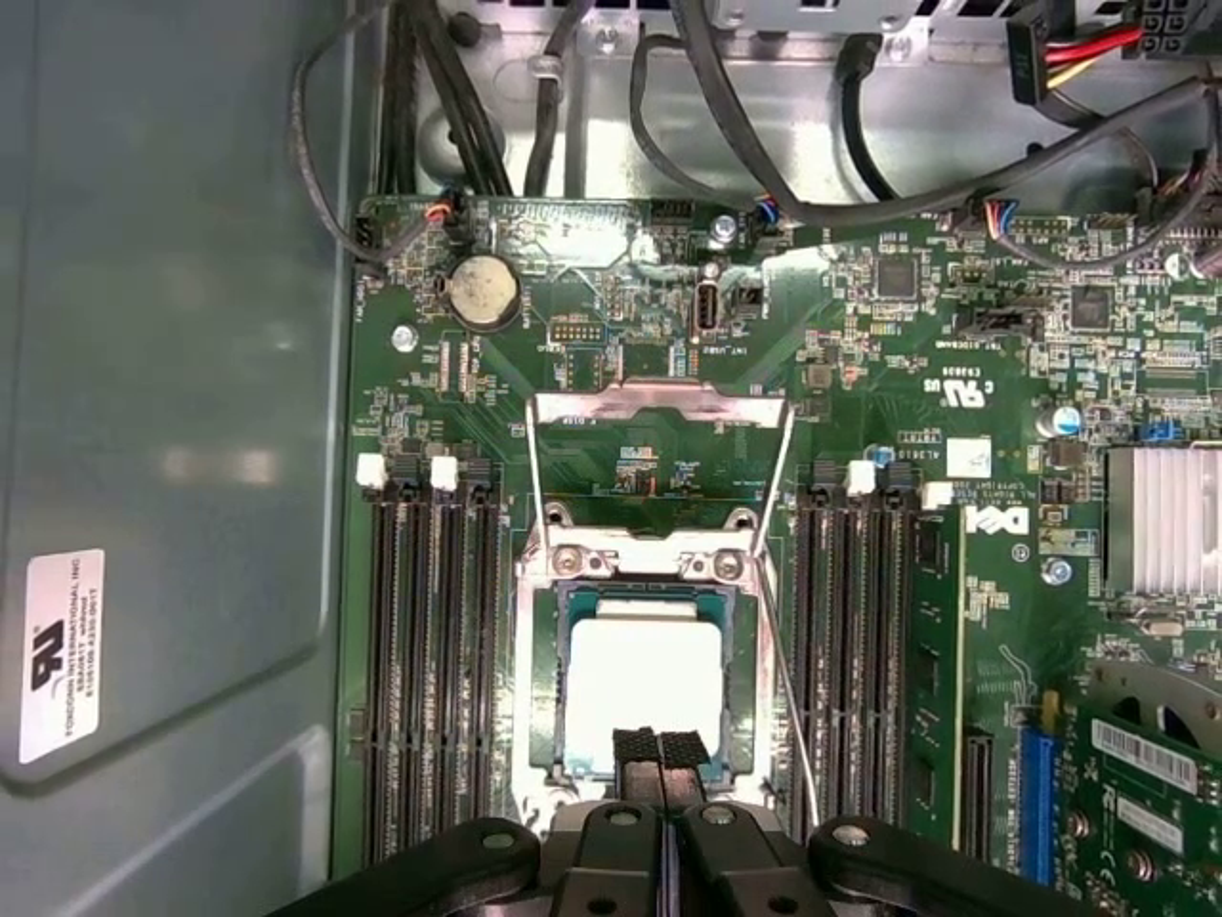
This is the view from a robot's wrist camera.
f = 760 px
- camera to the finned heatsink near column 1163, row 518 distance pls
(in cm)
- 21 cm
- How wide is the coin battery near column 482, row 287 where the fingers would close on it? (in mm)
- 21 mm
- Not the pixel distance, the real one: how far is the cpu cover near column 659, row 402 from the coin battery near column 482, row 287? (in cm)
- 6 cm
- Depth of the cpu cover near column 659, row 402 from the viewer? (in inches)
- 9 in
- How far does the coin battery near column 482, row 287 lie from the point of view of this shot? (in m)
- 0.22 m
